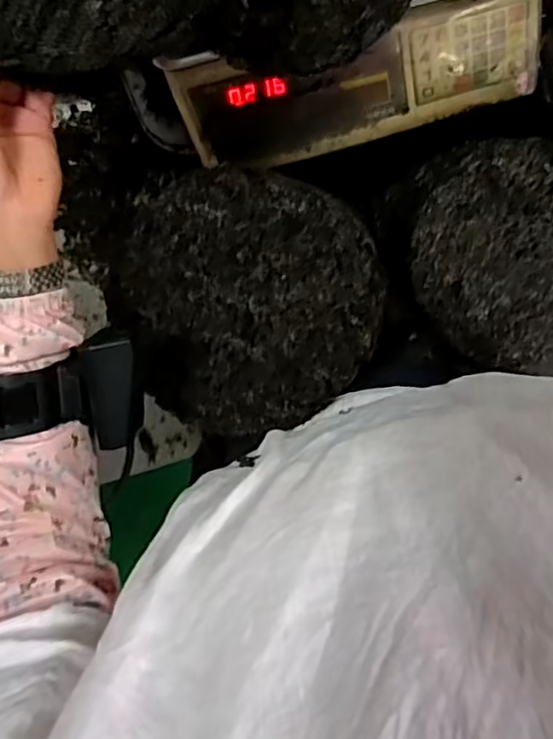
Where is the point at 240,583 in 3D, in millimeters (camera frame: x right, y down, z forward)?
(-12, 85, 282)

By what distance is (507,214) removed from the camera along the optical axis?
49.6cm

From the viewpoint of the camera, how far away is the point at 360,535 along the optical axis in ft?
0.931

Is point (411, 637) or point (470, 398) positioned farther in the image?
point (470, 398)

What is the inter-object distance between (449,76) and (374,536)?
0.401 meters

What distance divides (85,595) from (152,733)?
13.4 centimetres

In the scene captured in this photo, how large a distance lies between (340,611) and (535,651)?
0.248 feet

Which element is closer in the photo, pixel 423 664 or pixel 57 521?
pixel 423 664

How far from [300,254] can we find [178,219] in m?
0.097

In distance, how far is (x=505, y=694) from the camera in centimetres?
20.6

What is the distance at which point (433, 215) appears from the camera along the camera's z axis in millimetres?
500

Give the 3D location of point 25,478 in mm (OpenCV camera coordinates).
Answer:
(-134, 54, 379)

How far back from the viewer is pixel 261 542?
29.8 cm

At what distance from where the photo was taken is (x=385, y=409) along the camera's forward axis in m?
0.390

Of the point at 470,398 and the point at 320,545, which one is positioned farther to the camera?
the point at 470,398

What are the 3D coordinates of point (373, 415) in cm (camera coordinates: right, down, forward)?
(6.4, 2.6, 38.6)

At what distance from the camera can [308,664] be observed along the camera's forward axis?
0.809 ft

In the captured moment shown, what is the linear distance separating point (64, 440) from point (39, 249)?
11.3 cm

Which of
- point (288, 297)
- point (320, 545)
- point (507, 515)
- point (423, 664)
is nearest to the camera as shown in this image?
point (423, 664)

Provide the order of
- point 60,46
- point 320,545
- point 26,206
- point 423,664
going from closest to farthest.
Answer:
point 423,664
point 320,545
point 60,46
point 26,206

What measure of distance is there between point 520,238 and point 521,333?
3.59 inches

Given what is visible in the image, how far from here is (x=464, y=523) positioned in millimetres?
263

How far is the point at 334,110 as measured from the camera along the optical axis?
1.645 feet
